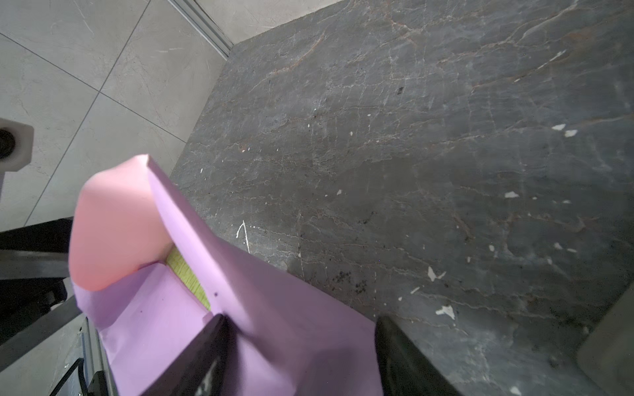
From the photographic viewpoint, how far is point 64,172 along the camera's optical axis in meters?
0.479

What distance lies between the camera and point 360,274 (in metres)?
0.201

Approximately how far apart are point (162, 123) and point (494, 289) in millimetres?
710

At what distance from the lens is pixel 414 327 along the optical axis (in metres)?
0.164

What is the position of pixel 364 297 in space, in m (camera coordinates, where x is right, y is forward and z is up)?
(0.052, 0.192, -0.081)

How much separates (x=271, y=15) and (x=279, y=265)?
1.653 feet

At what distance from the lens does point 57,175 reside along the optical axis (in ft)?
1.553

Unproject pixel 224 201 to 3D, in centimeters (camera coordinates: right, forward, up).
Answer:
(-13.1, 36.8, -0.6)

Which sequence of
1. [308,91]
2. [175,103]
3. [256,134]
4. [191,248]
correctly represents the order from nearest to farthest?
[191,248] < [308,91] < [256,134] < [175,103]

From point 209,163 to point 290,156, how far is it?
0.218 m

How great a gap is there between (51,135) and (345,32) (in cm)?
60.3

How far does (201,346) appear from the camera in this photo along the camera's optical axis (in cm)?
7.5

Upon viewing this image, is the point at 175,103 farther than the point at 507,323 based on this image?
Yes

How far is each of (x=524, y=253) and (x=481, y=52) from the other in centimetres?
17.0

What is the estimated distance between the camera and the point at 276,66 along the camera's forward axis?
42.0 centimetres

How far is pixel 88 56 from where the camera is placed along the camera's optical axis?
46.8 centimetres

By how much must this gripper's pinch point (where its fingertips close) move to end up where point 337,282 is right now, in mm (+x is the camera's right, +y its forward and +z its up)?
(33, 116, -25)

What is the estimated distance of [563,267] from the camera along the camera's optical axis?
0.133 m

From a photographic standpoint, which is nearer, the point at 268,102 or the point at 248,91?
the point at 268,102

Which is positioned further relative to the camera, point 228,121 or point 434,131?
point 228,121

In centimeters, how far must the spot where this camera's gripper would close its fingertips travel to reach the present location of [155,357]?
8.5

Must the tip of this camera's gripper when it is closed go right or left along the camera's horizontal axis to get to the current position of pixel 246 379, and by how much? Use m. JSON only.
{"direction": "left", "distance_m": 0.019}

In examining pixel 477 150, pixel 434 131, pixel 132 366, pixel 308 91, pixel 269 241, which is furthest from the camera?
pixel 308 91

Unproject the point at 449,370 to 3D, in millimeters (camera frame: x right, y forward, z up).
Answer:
(97, 146, -107)

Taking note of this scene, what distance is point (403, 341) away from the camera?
2.92 inches

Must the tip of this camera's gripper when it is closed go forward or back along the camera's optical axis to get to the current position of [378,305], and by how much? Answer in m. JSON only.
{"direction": "forward", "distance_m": 0.089}
